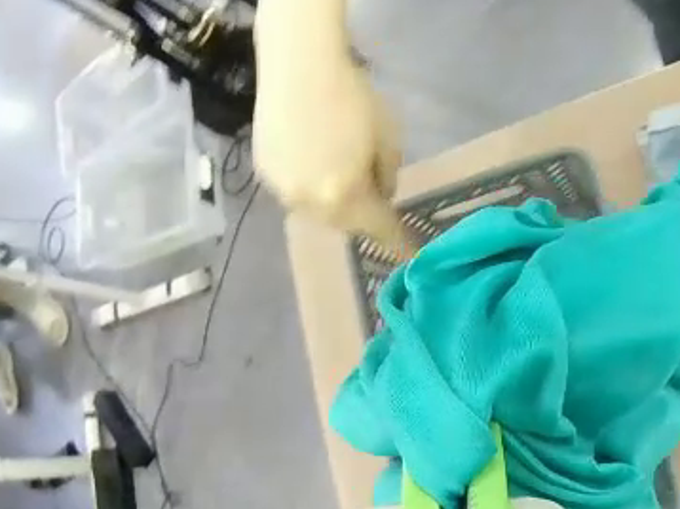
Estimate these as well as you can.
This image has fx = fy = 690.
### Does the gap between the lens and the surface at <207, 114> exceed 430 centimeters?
no

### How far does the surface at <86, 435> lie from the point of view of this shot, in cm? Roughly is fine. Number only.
214

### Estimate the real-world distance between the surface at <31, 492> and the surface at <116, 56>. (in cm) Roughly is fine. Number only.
159

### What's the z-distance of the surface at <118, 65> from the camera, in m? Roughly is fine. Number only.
2.20

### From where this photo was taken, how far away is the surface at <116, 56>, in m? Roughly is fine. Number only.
2.19

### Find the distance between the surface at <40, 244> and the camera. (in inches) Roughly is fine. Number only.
98

